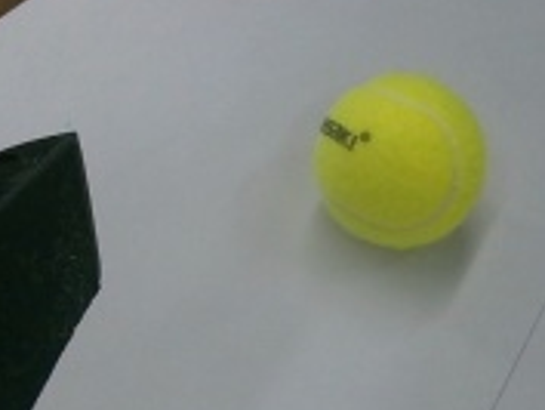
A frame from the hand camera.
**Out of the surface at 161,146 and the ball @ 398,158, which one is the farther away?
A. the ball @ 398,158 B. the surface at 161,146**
B

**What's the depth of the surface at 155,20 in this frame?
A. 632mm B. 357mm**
B

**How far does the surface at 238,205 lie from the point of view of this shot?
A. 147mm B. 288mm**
B

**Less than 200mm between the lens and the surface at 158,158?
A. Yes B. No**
B

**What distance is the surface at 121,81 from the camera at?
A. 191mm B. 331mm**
B

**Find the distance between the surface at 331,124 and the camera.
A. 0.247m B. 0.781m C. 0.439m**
A

